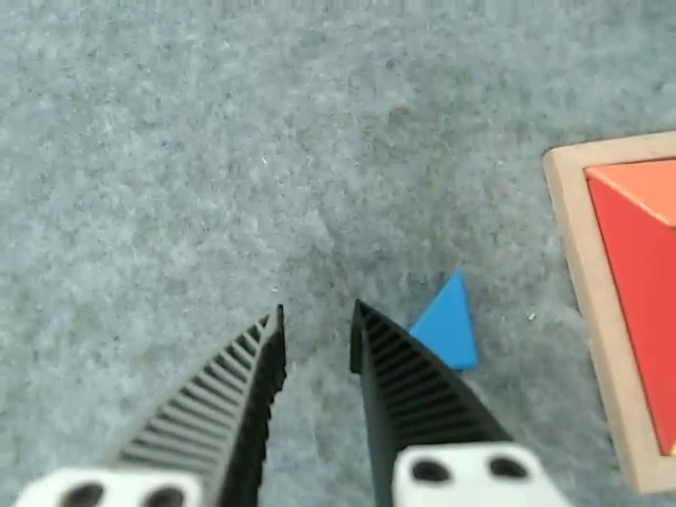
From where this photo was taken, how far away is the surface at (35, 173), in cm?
Looks like 20.4 cm.
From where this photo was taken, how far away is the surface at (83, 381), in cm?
Looks like 17.9 cm.
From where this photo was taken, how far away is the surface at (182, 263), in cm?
Looks like 19.0 cm.
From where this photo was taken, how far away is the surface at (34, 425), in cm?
Looks like 17.5 cm.
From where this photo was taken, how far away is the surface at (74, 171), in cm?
Looks like 20.3 cm.
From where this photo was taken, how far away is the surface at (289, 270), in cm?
Looks like 18.7 cm.
